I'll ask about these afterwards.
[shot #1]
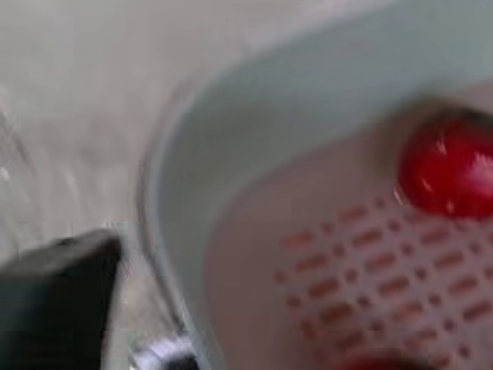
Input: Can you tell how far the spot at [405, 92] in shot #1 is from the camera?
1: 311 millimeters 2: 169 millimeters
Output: 2: 169 millimeters
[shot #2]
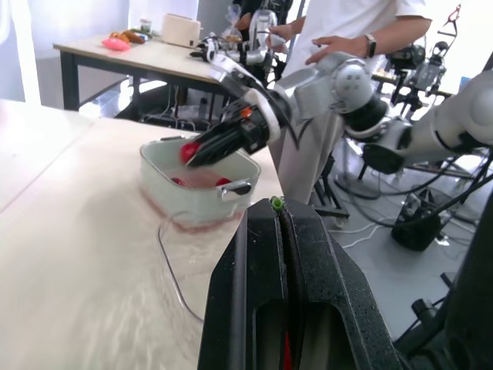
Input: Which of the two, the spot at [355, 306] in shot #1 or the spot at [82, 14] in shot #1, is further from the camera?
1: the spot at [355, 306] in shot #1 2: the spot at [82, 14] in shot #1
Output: 2: the spot at [82, 14] in shot #1
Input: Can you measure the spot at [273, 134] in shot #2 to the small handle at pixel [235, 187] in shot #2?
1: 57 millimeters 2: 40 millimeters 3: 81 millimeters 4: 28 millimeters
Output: 3: 81 millimeters
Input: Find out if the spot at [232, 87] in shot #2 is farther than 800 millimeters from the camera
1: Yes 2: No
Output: 2: No
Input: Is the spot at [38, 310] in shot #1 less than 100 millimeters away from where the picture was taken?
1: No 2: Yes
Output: 2: Yes
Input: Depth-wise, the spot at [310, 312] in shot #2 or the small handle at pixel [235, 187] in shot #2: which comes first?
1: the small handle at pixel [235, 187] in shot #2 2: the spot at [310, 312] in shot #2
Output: 2: the spot at [310, 312] in shot #2
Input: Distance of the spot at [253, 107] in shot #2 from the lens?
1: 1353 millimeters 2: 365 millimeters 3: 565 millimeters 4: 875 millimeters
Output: 2: 365 millimeters
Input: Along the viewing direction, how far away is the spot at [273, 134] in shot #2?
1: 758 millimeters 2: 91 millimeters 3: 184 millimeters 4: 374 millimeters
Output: 4: 374 millimeters
